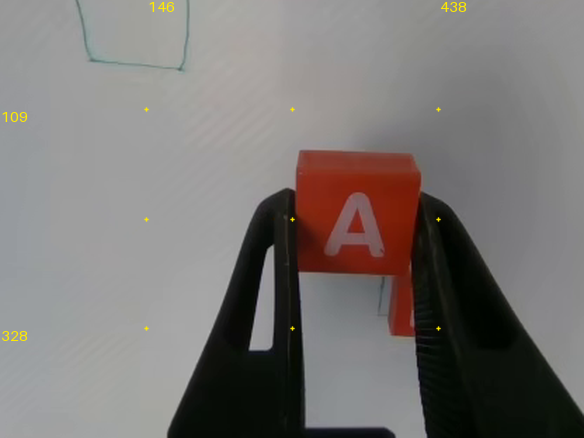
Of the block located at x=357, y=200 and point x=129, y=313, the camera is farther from point x=129, y=313.
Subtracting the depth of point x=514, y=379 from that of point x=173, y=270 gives 0.158m.
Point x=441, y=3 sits 0.175m from the camera.
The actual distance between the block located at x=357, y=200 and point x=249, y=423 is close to 0.060m.
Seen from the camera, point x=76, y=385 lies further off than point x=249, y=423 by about 0.192m.
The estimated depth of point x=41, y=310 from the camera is 0.243m.
